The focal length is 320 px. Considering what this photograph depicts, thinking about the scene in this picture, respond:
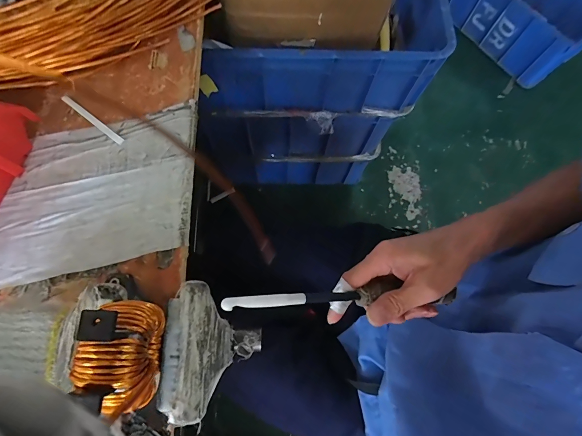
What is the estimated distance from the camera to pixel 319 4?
0.587m

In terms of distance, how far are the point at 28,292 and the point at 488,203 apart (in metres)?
1.555

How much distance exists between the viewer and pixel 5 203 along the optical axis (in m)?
0.416

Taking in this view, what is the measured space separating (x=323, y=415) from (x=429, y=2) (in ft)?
3.153

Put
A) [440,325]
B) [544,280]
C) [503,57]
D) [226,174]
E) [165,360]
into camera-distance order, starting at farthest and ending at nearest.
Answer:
[503,57]
[226,174]
[440,325]
[544,280]
[165,360]

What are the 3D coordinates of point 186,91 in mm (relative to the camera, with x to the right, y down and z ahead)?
(-157, -190, 474)

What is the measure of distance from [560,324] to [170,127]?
18.65 inches

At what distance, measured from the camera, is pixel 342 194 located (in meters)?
1.334

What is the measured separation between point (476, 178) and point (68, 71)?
151.4 cm

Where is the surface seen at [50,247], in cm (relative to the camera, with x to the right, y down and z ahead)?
(-30.5, 3.7, 40.1)

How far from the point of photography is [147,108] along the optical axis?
1.518 feet

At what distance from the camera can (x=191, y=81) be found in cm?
48.1

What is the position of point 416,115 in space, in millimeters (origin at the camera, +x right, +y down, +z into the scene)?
(616, -507, 1557)

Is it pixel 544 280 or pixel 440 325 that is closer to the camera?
pixel 544 280

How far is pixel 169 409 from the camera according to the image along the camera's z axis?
23.9cm

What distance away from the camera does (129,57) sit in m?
0.490

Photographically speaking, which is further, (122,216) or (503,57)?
(503,57)

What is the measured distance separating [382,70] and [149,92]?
47.9 cm

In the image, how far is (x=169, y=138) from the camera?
17.42 inches

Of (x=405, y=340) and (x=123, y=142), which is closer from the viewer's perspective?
(x=405, y=340)

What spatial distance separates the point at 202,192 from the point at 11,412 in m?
1.224

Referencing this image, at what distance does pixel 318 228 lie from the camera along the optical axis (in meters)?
1.431

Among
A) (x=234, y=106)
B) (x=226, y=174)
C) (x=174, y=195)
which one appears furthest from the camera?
(x=226, y=174)
